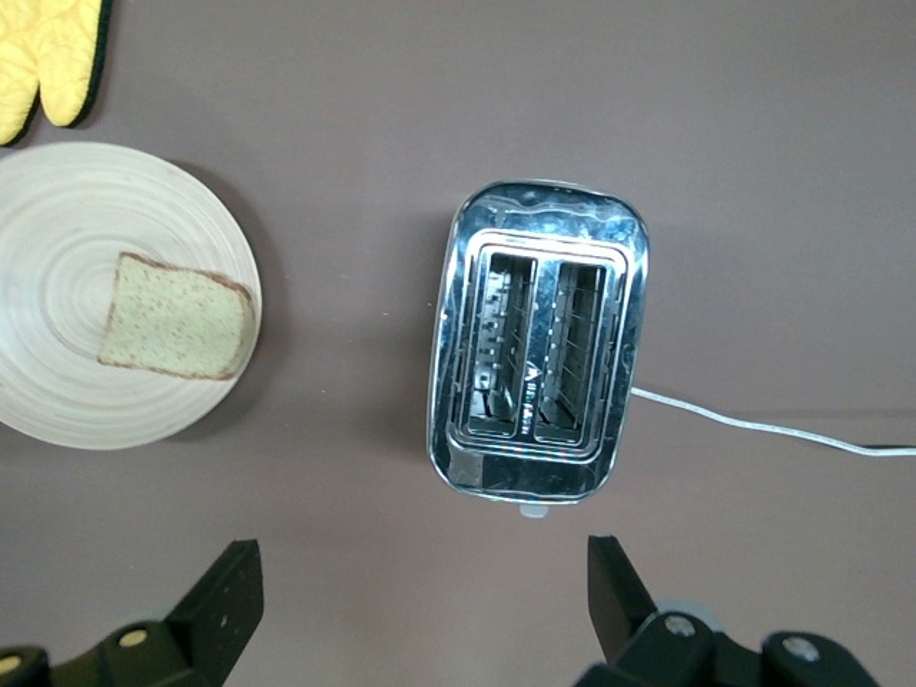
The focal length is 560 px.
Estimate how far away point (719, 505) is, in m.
0.623
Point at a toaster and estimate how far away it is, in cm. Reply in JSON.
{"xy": [537, 358], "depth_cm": 42.4}
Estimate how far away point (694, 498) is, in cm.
62.2
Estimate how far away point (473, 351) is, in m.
0.424
